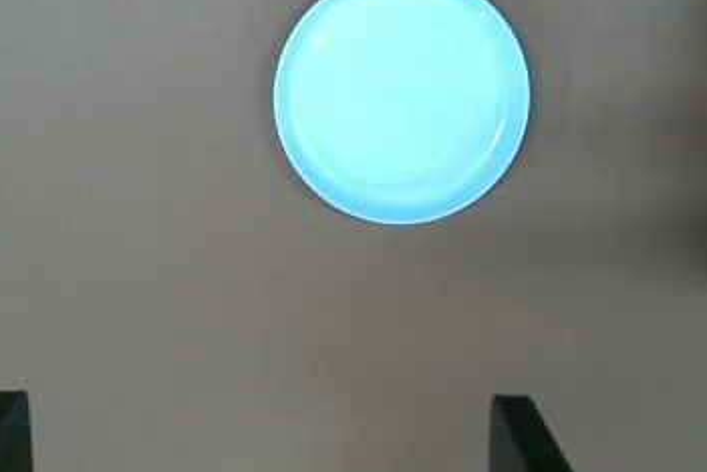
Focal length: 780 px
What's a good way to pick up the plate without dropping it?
Grip it firmly by the rim
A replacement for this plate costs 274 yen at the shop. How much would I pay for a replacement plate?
274 yen
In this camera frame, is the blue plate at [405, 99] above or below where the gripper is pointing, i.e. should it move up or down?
up
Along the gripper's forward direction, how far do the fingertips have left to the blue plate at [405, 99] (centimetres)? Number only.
42.5
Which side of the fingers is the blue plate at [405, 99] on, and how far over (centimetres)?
right: 8.2
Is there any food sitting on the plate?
No, the plate is empty.
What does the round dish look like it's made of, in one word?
Ceramic
